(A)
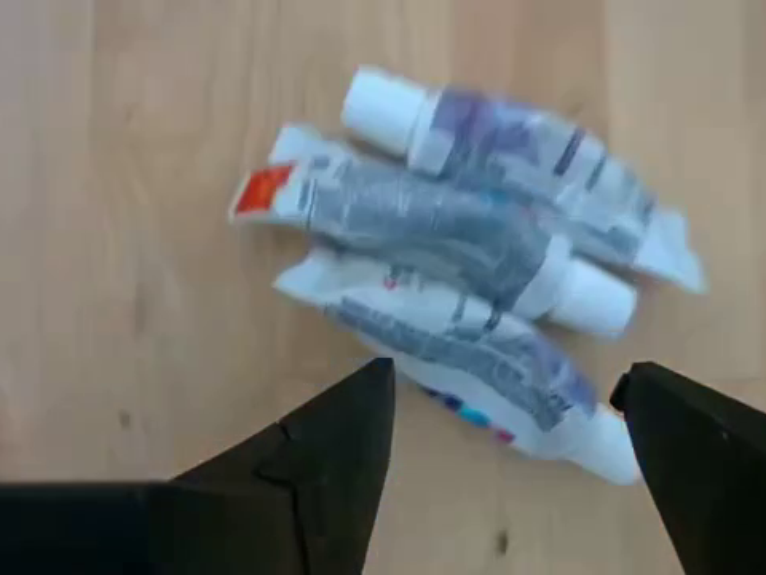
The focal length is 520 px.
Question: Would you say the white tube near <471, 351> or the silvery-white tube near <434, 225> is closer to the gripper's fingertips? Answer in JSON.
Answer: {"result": "white tube"}

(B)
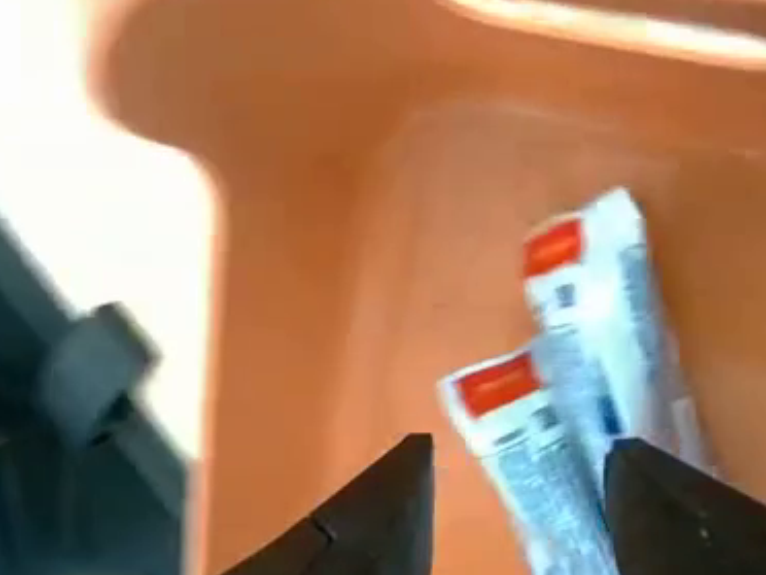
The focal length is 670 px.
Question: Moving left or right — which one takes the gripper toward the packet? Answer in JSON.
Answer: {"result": "right"}

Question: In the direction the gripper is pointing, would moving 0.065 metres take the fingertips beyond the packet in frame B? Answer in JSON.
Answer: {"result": true}

